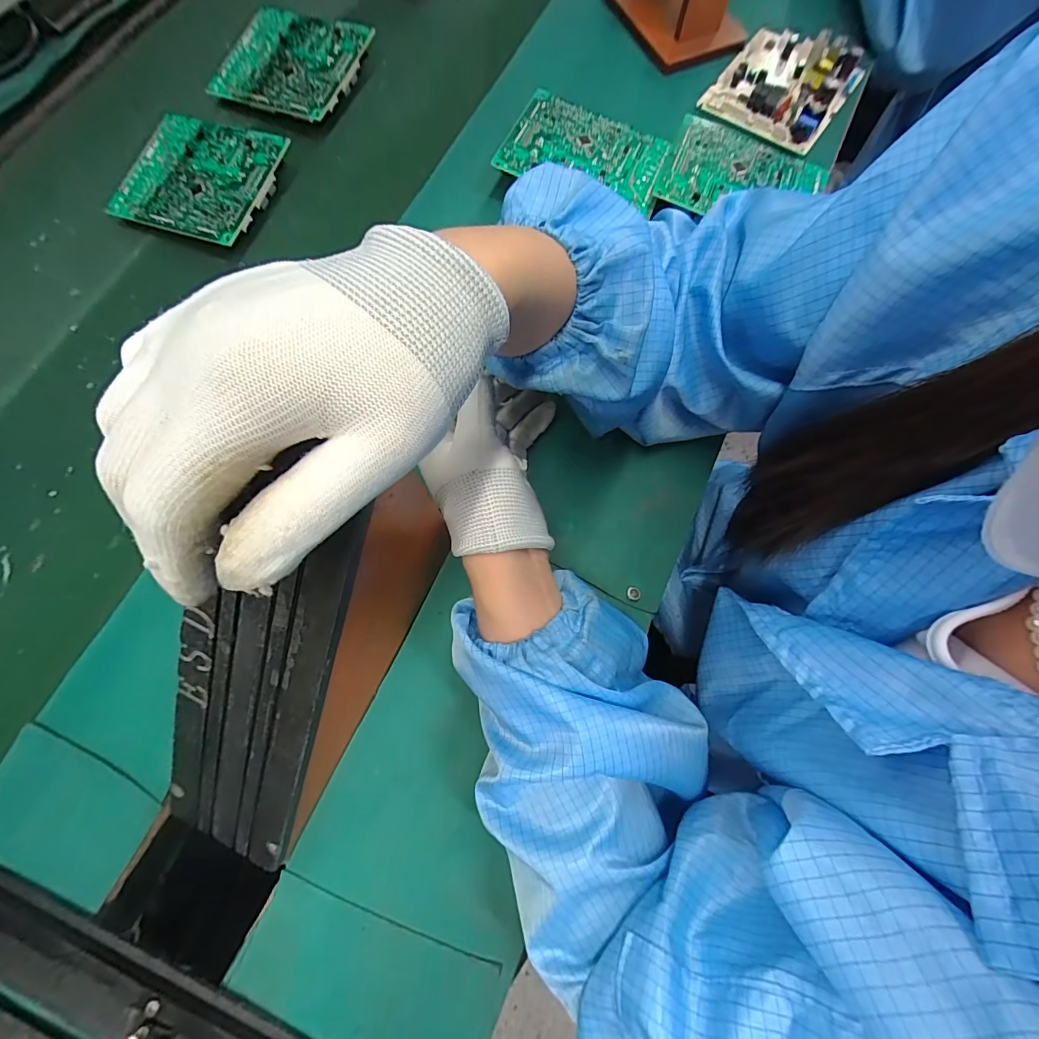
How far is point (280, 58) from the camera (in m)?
0.452
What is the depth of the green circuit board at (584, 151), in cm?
39.9
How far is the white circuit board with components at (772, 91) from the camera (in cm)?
42.3
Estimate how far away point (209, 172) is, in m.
0.399
